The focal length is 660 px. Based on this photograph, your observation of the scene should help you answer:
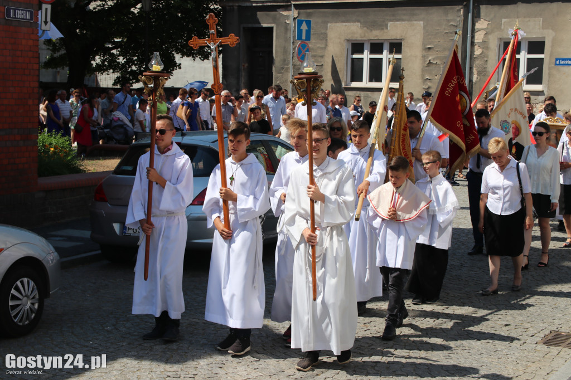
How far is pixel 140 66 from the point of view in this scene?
29.6 m

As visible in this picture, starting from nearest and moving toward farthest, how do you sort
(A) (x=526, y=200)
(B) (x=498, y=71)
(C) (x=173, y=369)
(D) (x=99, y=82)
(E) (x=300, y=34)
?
(C) (x=173, y=369), (A) (x=526, y=200), (E) (x=300, y=34), (B) (x=498, y=71), (D) (x=99, y=82)

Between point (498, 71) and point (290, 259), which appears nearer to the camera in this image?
point (290, 259)

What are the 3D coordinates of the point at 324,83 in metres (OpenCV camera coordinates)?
(1.50, -4.06, 25.16)

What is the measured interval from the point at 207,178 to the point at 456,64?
11.6 ft

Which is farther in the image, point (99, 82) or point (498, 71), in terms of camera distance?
point (99, 82)

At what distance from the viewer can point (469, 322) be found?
6492 millimetres

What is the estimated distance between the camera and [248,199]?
5465 mm

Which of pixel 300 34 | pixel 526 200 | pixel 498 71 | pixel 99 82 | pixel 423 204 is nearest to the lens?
pixel 423 204

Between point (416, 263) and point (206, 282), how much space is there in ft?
8.01

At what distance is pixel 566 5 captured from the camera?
2148cm

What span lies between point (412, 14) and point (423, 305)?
18.7 m

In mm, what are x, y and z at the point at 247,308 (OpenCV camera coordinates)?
(-308, 969, 5383)

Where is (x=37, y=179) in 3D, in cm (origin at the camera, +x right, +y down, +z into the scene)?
(-398, -17, 1056)

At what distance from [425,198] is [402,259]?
66cm

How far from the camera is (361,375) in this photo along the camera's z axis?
5.03 m

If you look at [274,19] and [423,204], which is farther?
[274,19]

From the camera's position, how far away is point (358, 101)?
2236 centimetres

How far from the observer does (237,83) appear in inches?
1069

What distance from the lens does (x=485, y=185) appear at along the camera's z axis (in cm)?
770

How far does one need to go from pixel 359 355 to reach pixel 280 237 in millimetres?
1242

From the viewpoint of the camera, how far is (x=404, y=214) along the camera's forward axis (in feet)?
20.1

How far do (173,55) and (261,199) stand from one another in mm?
26159
